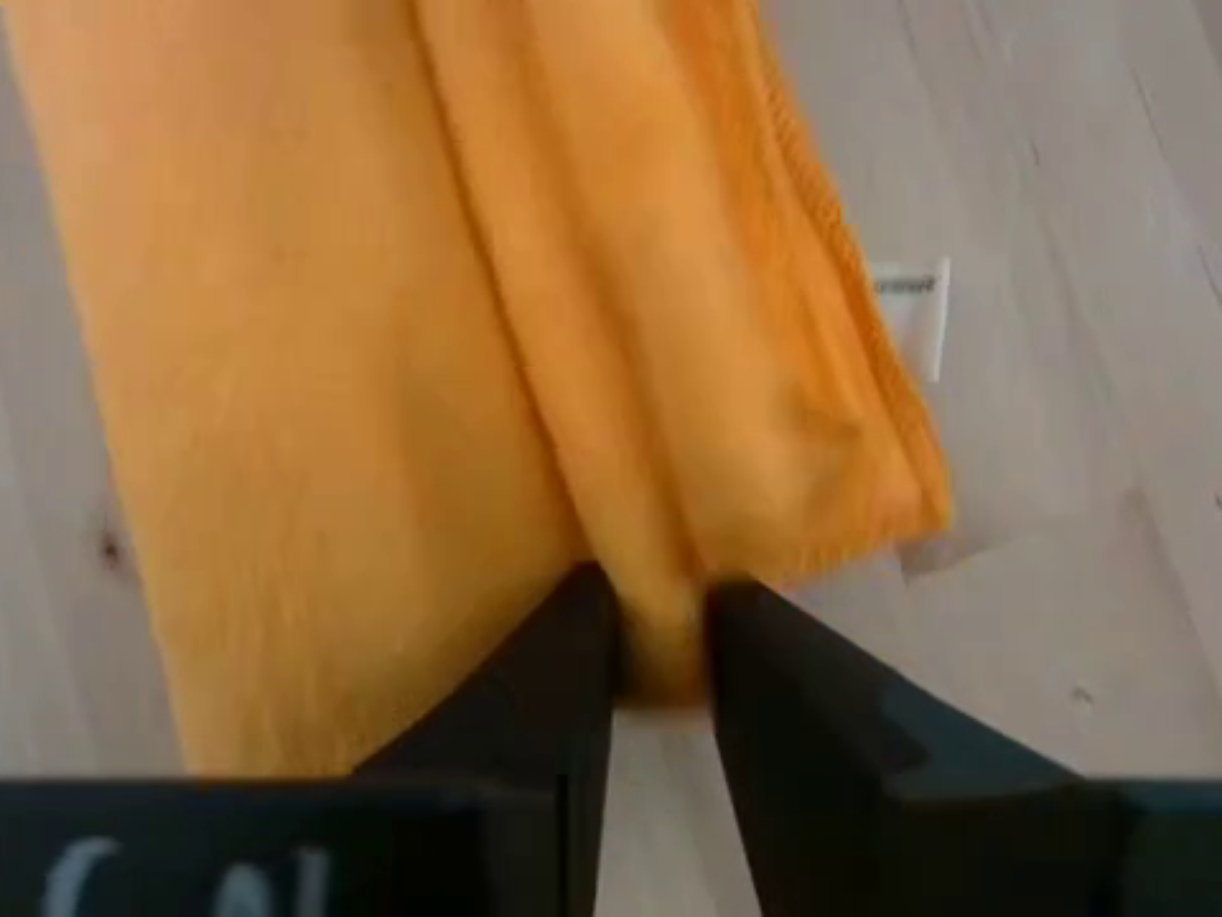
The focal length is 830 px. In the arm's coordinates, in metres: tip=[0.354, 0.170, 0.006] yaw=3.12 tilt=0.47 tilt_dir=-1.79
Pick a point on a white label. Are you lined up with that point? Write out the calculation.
White label: pixel (920, 322)
Going straight down, the gripper lands at: (673, 599)
Error right in the picture ≈ 0.045 m
Error up in the picture ≈ 0.045 m
Picture right, in the arm's axes = (cos(yaw), sin(yaw)) = (cos(3.12), sin(3.12)) = (-1.000, 0.022)
Picture up, in the arm's axes = (-sin(yaw), cos(yaw)) = (-0.022, -1.000)
Move = error right × picture right + error up × picture up = 0.045 × (-1.000, 0.022) + 0.045 × (-0.022, -1.000) = (-0.046, -0.044) m
Goal = tip + move = (0.354, 0.170) + (-0.046, -0.044) = (0.308, 0.126) m
Distance to move = √((-0.046)² + (-0.044)²) = 0.064 m
Lined up (within 0.02 m)? 0.064 ≥ 0.02, so no
